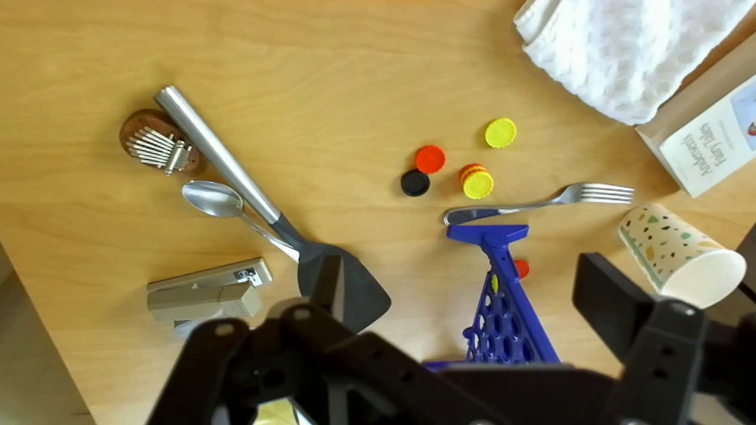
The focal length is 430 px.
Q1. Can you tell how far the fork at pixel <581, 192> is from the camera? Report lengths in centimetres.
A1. 51.1 centimetres or so.

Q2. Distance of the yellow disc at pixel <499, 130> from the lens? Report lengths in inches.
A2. The depth is 17.6 inches.

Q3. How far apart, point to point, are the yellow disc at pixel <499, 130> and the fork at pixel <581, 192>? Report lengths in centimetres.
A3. 14.3 centimetres

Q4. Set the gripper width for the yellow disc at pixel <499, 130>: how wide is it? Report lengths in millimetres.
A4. Probably around 33 millimetres.

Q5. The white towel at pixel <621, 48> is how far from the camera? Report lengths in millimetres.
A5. Somewhere near 390 millimetres.

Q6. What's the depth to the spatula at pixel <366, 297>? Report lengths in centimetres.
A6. Estimated at 52.3 centimetres.

